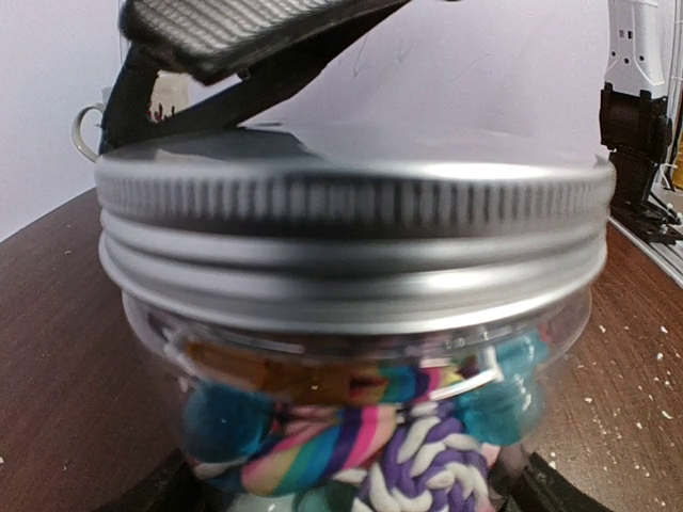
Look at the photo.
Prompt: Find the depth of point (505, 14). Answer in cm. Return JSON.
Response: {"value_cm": 43.6}

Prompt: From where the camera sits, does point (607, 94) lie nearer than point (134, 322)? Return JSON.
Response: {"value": false}

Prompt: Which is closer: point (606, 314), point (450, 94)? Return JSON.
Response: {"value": "point (606, 314)"}

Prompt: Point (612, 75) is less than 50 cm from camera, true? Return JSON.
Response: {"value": true}

